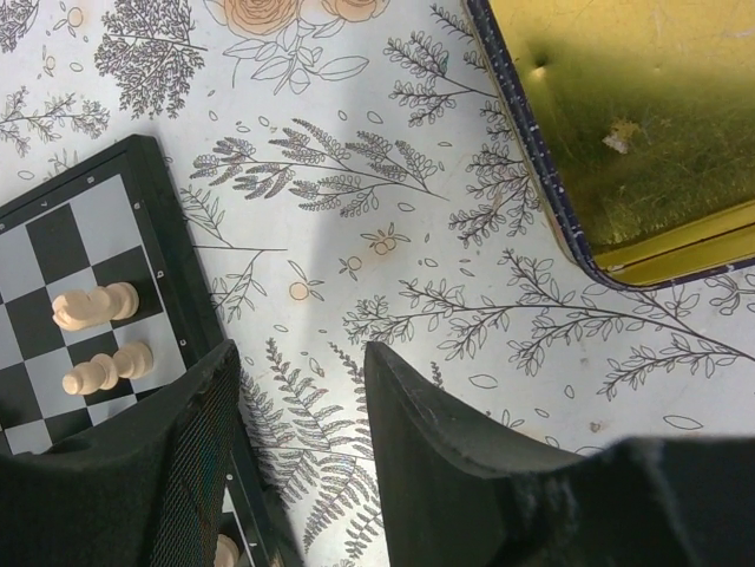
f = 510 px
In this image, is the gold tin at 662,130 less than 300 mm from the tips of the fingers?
yes
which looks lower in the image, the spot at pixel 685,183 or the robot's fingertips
the robot's fingertips
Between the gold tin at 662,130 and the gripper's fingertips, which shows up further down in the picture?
the gripper's fingertips
